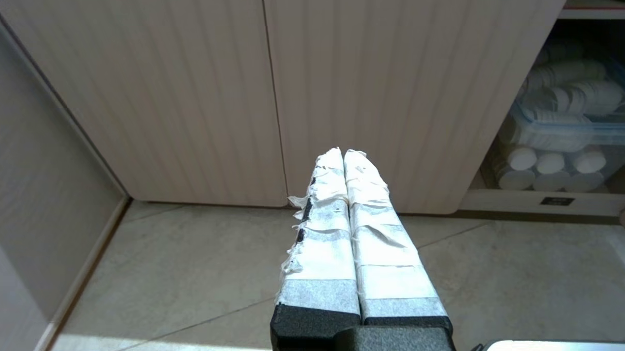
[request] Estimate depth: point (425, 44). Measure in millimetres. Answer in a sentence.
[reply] In this image, the depth of point (425, 44) is roughly 524 millimetres.
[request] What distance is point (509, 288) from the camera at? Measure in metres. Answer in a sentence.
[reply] The camera is separated from point (509, 288) by 0.768 metres.
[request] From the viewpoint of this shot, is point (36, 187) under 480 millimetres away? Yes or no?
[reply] No.
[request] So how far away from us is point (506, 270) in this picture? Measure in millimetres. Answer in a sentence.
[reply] Point (506, 270) lies at roughly 800 millimetres from the camera.
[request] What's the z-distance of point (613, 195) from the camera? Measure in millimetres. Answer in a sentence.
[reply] Measured from the camera, point (613, 195) is 794 millimetres away.
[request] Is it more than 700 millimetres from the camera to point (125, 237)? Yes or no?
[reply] Yes.
